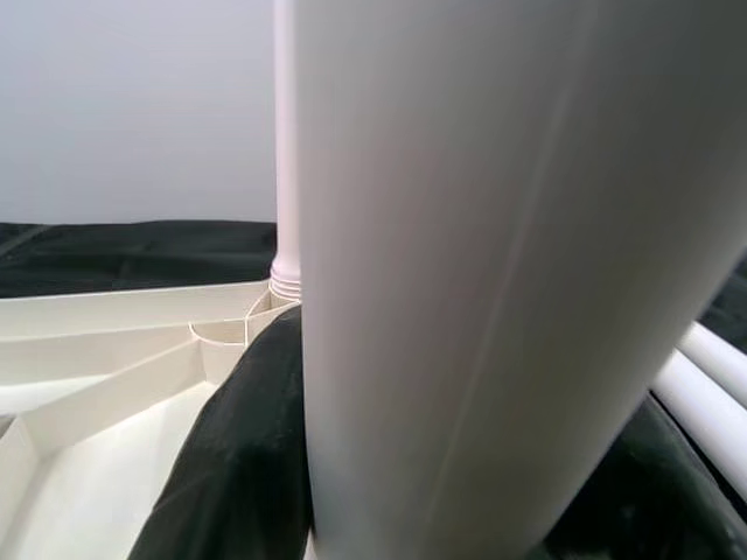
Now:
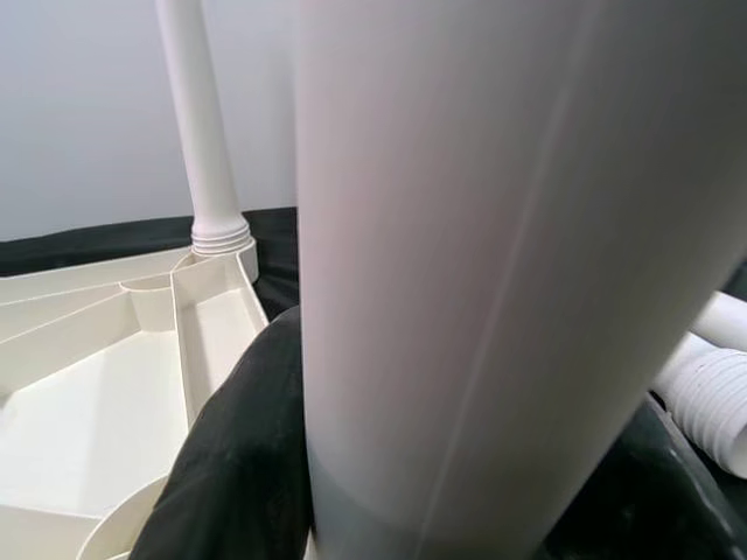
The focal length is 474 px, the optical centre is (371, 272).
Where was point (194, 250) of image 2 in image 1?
[272, 288]
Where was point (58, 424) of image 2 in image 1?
[109, 508]
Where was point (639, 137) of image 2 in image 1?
out of view
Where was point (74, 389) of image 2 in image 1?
[130, 455]
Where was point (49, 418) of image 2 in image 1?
[100, 497]
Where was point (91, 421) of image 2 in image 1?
[145, 511]
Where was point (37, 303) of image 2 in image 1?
[102, 338]
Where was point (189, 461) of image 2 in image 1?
on the gripper
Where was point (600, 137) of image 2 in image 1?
out of view
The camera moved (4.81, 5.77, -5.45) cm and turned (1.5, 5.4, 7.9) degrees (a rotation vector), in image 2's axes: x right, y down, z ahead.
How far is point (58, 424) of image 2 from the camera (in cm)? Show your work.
Match in image 1: (109, 508)
Lens distortion: small
Without the rotation = (109, 508) rotated by (-1.5, -5.4, -7.9) degrees = (82, 577)
Parallax in y = 577 - 424 = 153 px
Pixels from centre = 577 - 272 = 305 px
Depth = (focal length * move down - pixels from centre * move ahead) / parallax = (474 * 5.77 - 305 * (-5.45)) / 153 = (2734.98 - (-1662.25)) / 153 = 4397.23 / 153 = 28.7 cm
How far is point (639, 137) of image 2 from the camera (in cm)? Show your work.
Match in image 1: out of view, so can't triangulate
Depth by eye ≈ 4.1 cm
